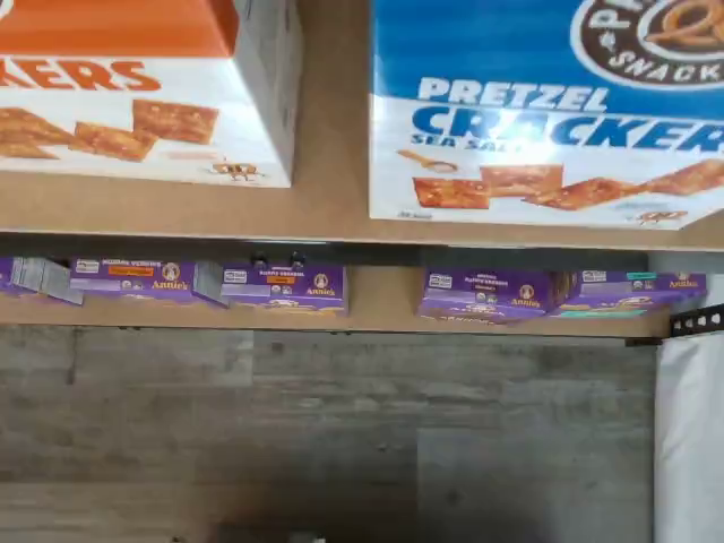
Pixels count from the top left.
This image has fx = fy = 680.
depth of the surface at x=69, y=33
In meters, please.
Around 0.174 m.
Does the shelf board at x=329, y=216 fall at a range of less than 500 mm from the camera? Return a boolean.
True
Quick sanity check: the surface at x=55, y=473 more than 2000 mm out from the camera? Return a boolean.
False
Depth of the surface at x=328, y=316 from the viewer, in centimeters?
Around 93.7 cm.
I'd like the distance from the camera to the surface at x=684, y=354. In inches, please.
Around 37.2 in.
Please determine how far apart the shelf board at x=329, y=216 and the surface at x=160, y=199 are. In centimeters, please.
Around 7.8 cm.
